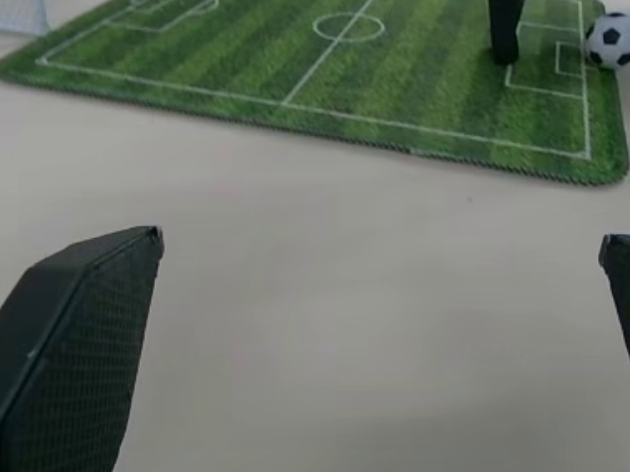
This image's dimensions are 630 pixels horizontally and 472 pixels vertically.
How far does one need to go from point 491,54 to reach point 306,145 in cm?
11.0

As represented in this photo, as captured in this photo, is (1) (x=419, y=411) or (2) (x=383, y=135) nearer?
(1) (x=419, y=411)

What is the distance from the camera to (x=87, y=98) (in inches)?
9.36

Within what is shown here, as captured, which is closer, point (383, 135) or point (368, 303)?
point (368, 303)

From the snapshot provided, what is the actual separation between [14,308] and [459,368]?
95 millimetres

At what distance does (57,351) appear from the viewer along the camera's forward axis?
6.7 centimetres

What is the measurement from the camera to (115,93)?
23.8 centimetres

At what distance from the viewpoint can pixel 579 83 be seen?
25.5 centimetres

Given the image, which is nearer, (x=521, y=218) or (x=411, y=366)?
(x=411, y=366)

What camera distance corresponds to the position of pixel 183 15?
301mm

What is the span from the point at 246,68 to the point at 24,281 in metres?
0.195

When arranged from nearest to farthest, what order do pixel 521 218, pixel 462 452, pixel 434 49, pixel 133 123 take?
1. pixel 462 452
2. pixel 521 218
3. pixel 133 123
4. pixel 434 49

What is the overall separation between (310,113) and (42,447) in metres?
0.177

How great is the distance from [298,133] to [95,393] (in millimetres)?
155

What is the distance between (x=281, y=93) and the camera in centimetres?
24.0

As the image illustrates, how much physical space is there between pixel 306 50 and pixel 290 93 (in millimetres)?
41

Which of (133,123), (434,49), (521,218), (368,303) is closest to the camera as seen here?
(368,303)

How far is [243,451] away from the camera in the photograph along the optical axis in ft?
0.395

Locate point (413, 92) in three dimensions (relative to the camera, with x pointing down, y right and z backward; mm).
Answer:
(-54, 37, -243)

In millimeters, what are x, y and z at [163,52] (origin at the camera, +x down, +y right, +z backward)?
(-75, -61, -266)

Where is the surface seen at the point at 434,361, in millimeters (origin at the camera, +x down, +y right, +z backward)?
(27, 26, -141)

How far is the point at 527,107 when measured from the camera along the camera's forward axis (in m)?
0.237

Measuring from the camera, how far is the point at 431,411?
0.429 feet
